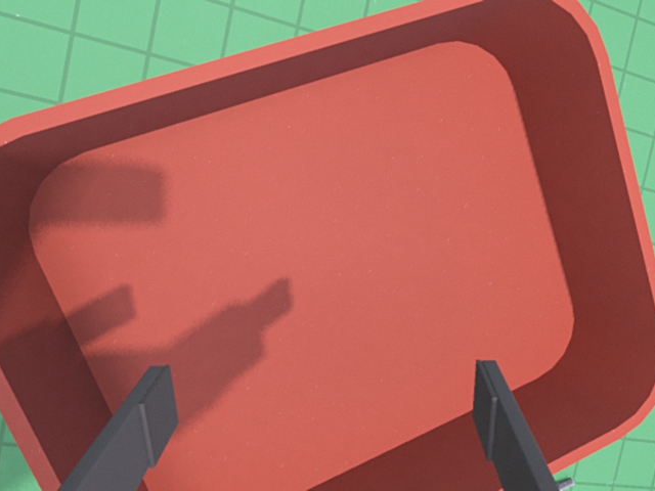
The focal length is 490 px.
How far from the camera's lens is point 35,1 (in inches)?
10.24

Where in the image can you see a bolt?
[565, 484]

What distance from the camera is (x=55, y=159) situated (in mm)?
252

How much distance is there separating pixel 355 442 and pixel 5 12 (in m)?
0.306

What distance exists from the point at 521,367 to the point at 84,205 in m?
0.289

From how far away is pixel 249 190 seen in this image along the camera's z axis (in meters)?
0.284

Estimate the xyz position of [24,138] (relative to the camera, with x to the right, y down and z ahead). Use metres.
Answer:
(-0.116, -0.041, 0.198)

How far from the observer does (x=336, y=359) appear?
303mm

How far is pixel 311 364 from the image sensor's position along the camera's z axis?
0.301 metres

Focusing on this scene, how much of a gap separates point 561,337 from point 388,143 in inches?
7.19

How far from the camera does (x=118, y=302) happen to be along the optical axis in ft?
0.914

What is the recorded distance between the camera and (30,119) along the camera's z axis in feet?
0.637

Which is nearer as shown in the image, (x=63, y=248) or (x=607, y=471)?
(x=63, y=248)

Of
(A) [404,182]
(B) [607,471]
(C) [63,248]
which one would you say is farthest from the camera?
(B) [607,471]

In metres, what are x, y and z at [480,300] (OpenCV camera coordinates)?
(0.102, 0.036, 0.316)

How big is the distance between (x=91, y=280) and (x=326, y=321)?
132 mm

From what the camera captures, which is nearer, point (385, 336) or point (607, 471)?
point (385, 336)

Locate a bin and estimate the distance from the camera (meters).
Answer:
(319, 255), 0.295 meters

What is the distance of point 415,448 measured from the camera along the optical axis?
0.307 m
